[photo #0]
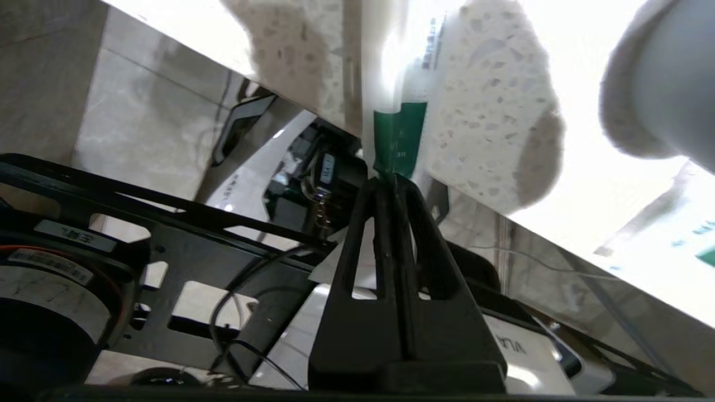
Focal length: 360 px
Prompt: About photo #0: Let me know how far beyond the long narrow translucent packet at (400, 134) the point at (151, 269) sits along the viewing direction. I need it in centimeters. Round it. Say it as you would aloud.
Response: Twelve centimetres

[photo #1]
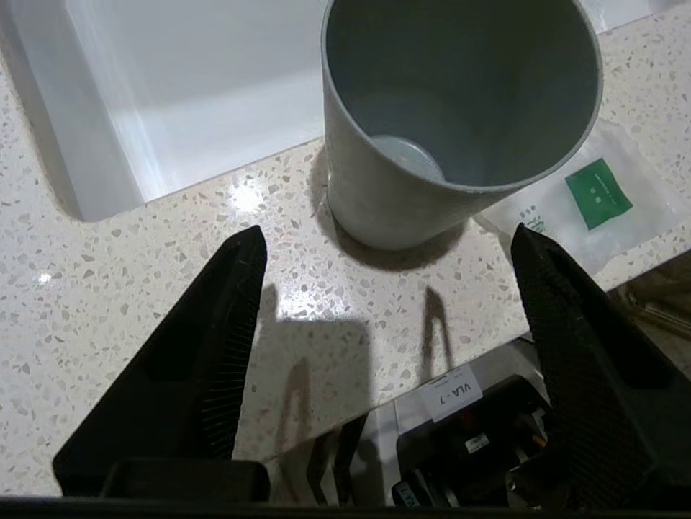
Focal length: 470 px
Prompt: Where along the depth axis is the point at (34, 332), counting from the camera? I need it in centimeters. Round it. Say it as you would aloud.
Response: Twenty centimetres

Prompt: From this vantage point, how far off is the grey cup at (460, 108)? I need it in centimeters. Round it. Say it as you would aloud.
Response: Twenty centimetres

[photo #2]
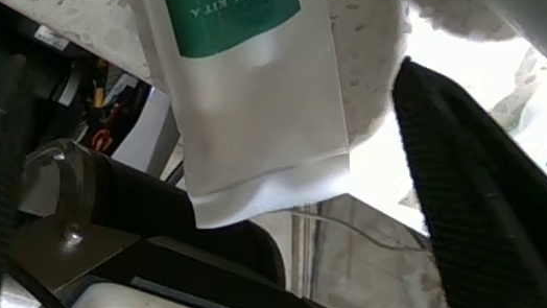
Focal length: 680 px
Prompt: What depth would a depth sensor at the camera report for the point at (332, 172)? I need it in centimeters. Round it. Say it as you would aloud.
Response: Eighteen centimetres

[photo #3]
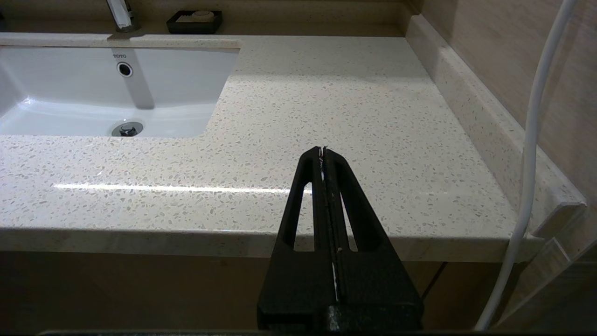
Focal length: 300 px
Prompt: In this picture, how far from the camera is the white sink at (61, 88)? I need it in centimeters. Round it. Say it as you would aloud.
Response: Fifty-seven centimetres

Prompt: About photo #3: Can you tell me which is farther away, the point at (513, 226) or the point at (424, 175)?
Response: The point at (424, 175)

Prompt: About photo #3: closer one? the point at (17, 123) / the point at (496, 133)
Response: The point at (496, 133)

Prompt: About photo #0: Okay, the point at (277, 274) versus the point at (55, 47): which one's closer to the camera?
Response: The point at (277, 274)

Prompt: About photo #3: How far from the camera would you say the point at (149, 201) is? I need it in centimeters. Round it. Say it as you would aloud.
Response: Twenty-five centimetres

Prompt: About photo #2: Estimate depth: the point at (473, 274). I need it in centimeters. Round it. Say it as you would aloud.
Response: Eleven centimetres

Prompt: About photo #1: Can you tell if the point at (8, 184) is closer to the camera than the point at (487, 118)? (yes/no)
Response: No

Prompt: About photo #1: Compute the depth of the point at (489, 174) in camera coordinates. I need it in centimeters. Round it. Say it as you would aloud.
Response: Nineteen centimetres

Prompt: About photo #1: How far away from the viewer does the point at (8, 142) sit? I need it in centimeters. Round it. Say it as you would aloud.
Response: Twenty-two centimetres

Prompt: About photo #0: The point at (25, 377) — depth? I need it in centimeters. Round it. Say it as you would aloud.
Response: Seventeen centimetres

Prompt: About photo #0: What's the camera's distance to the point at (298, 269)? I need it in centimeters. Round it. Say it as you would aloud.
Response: Twenty-six centimetres

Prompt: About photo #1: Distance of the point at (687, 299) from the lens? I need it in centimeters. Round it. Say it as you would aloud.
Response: One hundred seven centimetres

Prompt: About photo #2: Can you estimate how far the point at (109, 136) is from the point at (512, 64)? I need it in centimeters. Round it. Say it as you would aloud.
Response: Seventy-five centimetres

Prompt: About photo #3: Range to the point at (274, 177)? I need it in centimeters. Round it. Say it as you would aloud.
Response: Twenty-seven centimetres

